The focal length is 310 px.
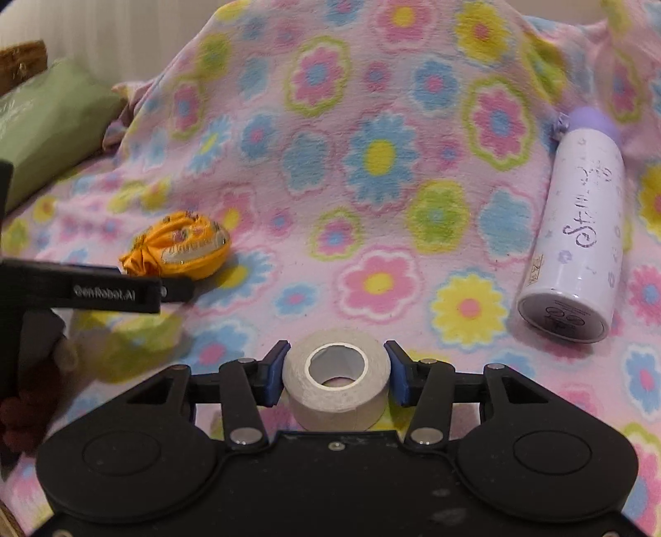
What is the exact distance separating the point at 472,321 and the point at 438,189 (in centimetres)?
10.3

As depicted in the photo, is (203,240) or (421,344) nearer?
(421,344)

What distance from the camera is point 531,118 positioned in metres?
0.198

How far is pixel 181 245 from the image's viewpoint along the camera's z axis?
20.1 centimetres

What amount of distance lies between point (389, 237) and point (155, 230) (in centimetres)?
18.5

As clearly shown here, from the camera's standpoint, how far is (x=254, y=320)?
7.70 inches

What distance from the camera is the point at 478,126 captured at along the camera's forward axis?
0.676ft

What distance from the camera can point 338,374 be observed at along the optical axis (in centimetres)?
13.0

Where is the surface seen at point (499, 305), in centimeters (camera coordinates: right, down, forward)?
(10.7, 2.1, 18.7)

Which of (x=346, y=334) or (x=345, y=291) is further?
(x=345, y=291)

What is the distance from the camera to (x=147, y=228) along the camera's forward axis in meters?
0.292

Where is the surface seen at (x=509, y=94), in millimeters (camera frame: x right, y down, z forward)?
(141, -148, 194)

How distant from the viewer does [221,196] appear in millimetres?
288

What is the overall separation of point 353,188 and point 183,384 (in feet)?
0.680

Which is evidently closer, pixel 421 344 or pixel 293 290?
pixel 421 344

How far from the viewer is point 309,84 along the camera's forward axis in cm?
23.9

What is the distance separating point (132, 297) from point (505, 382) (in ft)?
0.548
